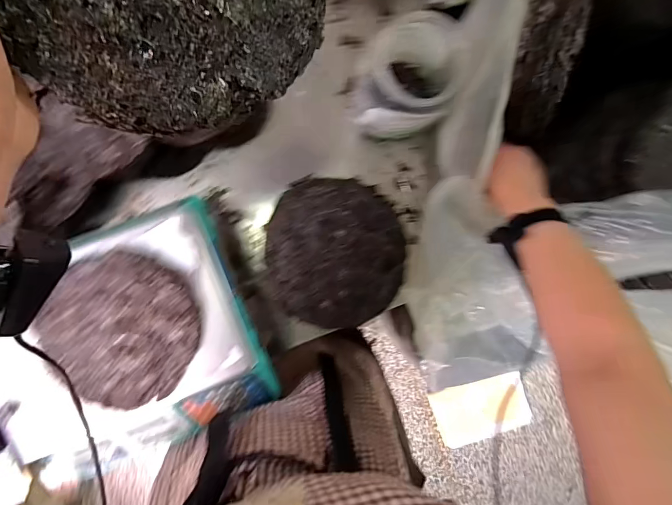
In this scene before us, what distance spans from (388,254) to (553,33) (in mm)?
313

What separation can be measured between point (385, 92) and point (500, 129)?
0.157 meters

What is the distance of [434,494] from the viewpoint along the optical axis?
137.0 centimetres

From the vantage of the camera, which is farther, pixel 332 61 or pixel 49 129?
pixel 332 61

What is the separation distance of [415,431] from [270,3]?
1.433m

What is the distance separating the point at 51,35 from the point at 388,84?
1.317ft

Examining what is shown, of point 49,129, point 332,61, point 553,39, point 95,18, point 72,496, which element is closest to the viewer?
point 95,18

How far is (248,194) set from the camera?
26.83 inches

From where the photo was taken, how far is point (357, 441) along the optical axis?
47.5 cm

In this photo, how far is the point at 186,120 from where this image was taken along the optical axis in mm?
233

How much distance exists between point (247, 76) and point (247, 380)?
425 millimetres

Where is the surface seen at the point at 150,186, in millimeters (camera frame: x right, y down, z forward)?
(-323, -115, 659)

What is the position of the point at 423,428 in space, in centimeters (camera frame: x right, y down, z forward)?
(32.1, 64.1, 138.3)

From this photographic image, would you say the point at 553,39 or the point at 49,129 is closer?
the point at 553,39

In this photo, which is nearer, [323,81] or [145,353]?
[145,353]

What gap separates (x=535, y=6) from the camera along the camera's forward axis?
0.414 m

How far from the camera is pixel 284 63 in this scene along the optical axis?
251 mm

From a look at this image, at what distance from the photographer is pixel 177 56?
22.1cm

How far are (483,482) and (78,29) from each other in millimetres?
1703

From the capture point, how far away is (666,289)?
79.2 centimetres

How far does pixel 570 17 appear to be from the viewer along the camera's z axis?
0.405 meters

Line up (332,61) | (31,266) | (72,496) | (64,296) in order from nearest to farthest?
(31,266) < (64,296) < (332,61) < (72,496)

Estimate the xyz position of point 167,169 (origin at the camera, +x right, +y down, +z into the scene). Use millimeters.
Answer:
(-291, -143, 656)
